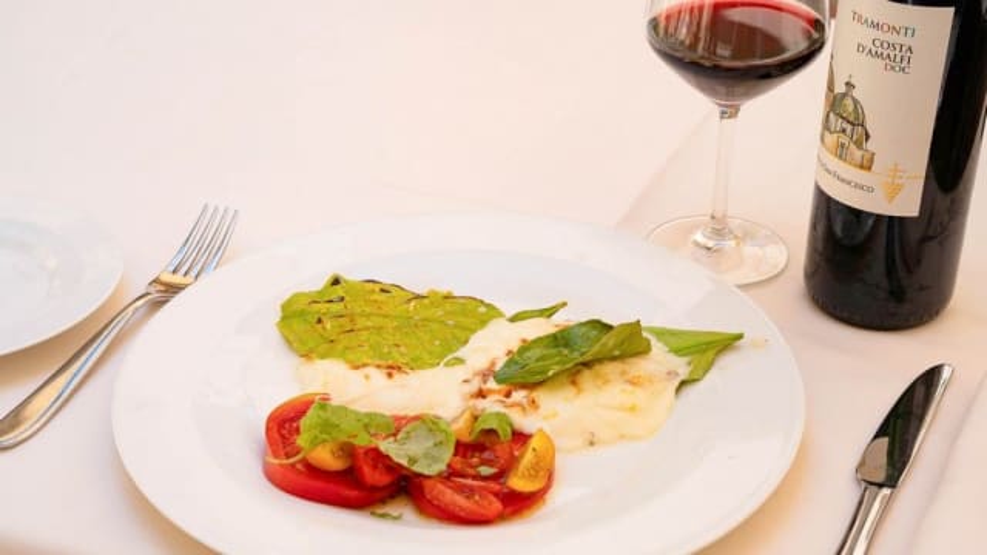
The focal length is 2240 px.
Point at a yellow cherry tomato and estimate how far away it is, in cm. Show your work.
Pixel: (532, 464)
Edge pixels: (518, 491), (548, 435)
Apparent size = √((548 − 518)² + (491 − 435)²) = 64 px
Real size ≈ 2.6 cm
Distance = focal length × real size / apparent size = 2240 × 2.6 / 64 = 91.0 cm
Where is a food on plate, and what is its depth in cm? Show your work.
Pixel: (464, 395)
Edge pixels: (270, 418), (742, 335)
Apparent size = √((742 − 270)² + (418 − 335)²) = 479 px
Real size ≈ 20.9 cm
Distance = focal length × real size / apparent size = 2240 × 20.9 / 479 = 97.7 cm
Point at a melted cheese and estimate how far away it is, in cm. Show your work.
Pixel: (526, 407)
Edge pixels: (298, 376), (674, 395)
Apparent size = √((674 − 298)² + (395 − 376)²) = 376 px
Real size ≈ 16.4 cm
Distance = focal length × real size / apparent size = 2240 × 16.4 / 376 = 97.7 cm
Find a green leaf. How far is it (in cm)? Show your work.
Pixel: (381, 324)
Edge pixels: (278, 321), (501, 316)
Apparent size = √((501 − 278)² + (321 − 316)²) = 223 px
Real size ≈ 10.4 cm
Distance = focal length × real size / apparent size = 2240 × 10.4 / 223 = 104.5 cm
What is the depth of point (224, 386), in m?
1.005
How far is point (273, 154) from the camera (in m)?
1.265
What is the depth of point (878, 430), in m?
0.988
